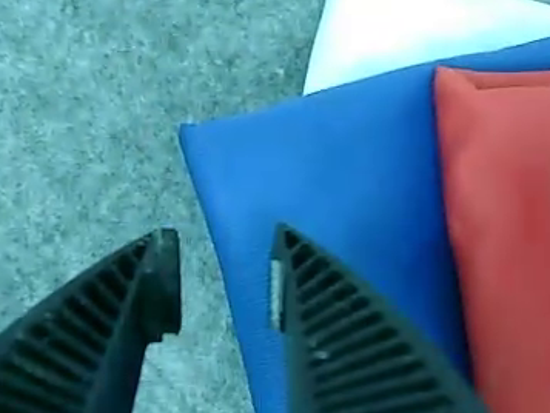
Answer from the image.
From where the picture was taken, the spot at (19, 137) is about 18.1 cm away.
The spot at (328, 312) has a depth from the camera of 10.9 cm.
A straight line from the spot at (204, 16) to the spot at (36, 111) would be 5.5 cm long.
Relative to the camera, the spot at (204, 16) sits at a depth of 19.8 cm.
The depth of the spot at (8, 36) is 18.0 cm.
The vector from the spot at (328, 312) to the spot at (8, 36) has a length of 12.3 cm.
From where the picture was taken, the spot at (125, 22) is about 19.1 cm away.
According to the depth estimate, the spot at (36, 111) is 18.3 cm from the camera.
